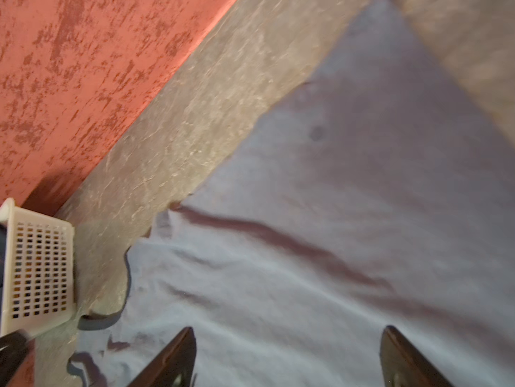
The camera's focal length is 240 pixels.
Q1. my fingertips and the cloth at pixel (x=374, y=215), less than 3 inches apart? Write 1 for yes and 0 for no.
A1. 0

